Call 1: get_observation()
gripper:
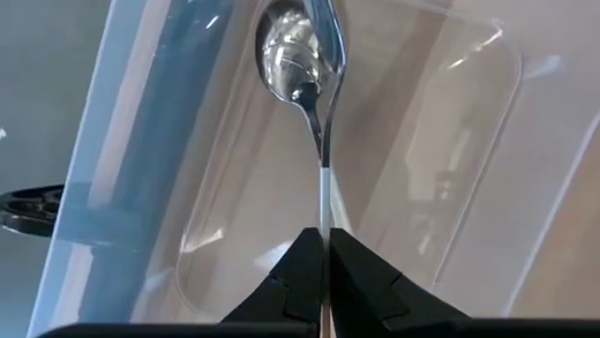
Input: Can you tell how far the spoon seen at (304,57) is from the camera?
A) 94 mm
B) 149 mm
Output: B
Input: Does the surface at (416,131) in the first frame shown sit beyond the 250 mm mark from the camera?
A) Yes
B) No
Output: B
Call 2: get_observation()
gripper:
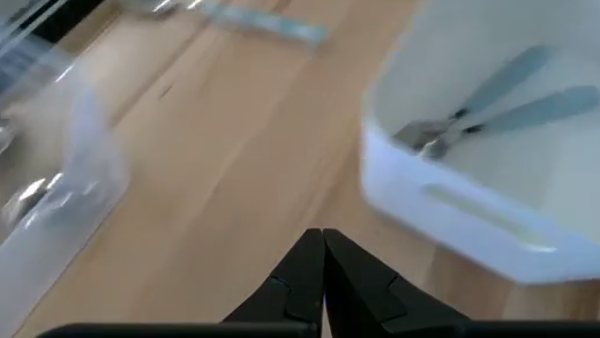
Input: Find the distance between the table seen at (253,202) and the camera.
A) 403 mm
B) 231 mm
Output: B
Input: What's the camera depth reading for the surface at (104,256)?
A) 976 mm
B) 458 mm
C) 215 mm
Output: C
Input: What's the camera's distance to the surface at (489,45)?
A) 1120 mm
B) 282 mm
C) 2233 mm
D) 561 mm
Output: B
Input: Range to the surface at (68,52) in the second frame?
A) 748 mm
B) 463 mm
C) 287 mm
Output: C
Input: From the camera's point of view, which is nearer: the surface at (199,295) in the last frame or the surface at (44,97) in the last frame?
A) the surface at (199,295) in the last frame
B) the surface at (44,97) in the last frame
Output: A
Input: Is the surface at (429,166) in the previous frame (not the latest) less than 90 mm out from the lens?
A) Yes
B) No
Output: B
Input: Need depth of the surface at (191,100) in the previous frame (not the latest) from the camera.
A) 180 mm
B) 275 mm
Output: A
